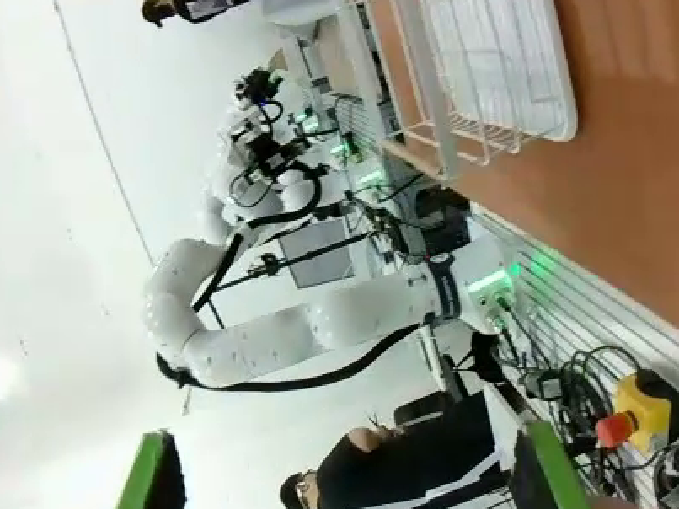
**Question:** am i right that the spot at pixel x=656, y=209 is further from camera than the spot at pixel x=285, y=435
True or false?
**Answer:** false

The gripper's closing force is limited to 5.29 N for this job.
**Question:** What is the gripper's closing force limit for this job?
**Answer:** The closing force limit is 5.29 N.

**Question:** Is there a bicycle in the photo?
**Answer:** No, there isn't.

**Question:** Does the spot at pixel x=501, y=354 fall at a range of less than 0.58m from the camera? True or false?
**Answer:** false

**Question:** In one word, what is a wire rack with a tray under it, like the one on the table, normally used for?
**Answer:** Drying

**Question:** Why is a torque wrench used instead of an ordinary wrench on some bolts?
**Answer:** It lets you tighten the bolt to a set torque so it is neither too loose nor too tight.

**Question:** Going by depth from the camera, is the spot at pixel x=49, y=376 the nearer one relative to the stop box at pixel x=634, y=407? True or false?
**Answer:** false

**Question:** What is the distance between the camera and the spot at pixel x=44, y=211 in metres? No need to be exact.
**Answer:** 4.7

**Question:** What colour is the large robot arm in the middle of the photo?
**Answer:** White, with black cabling

